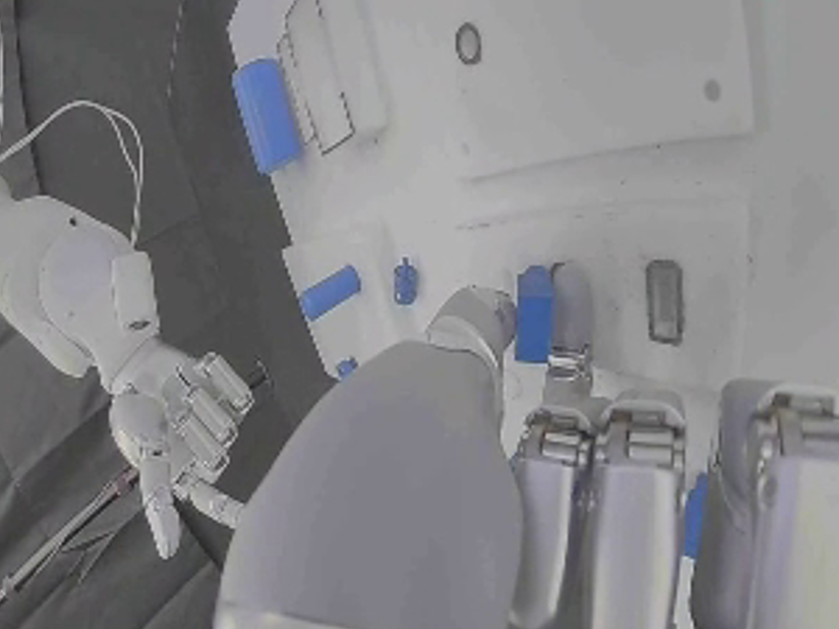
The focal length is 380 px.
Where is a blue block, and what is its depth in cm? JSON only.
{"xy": [258, 88], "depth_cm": 18.5}
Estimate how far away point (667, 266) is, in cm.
10.1
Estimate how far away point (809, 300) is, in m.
0.08
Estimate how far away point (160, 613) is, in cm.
78.5
